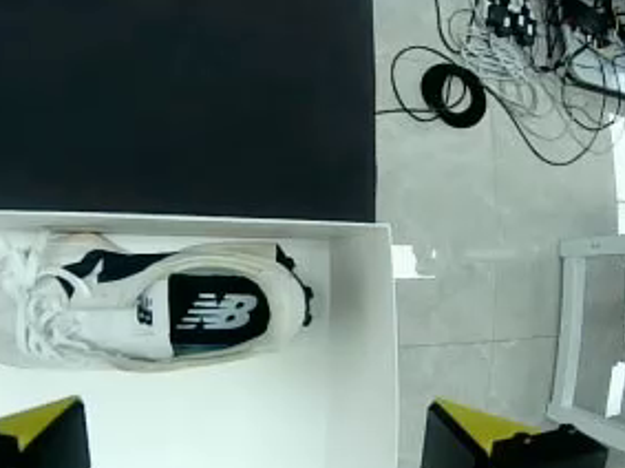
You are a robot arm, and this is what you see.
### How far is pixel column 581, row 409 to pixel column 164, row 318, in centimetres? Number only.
151.1

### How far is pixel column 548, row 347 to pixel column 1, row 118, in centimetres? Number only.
146.2

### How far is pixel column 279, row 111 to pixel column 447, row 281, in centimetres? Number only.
94.8

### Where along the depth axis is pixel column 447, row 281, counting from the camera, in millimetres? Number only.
1233

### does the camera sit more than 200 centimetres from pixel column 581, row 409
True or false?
false

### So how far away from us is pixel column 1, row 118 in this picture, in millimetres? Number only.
360

